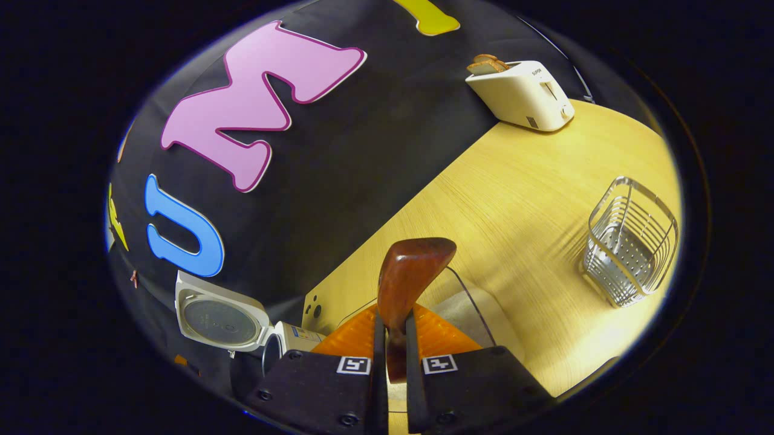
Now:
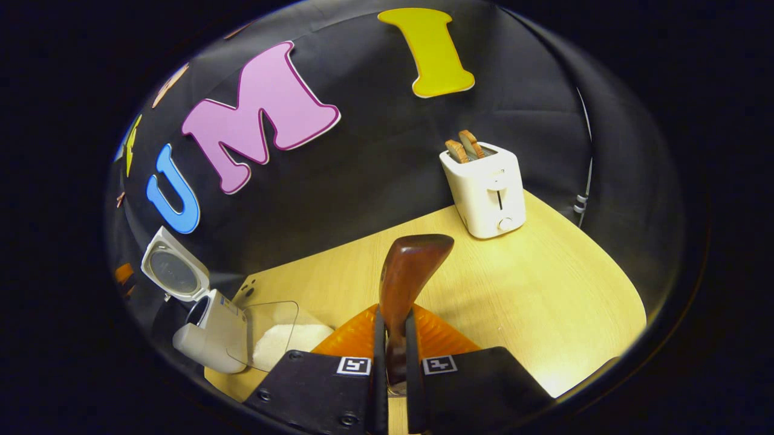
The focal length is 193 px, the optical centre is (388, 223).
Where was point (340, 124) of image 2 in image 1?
[367, 62]
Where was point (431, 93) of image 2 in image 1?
[434, 32]
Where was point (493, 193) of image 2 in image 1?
[544, 86]
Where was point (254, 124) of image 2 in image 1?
[260, 89]
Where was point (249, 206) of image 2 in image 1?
[281, 197]
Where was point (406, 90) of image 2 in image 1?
[413, 30]
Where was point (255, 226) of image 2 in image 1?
[296, 222]
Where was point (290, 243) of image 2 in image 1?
[347, 228]
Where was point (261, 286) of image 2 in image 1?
[327, 298]
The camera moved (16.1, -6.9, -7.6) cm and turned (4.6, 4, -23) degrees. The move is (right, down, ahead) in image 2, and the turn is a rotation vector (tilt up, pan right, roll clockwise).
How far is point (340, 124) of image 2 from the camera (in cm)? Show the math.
In image 1: (367, 62)
Lens distortion: too large to triangulate
Estimated depth ≈ 32.5 cm
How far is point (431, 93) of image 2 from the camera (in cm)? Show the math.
In image 1: (434, 32)
Lens distortion: too large to triangulate
Estimated depth ≈ 30.6 cm
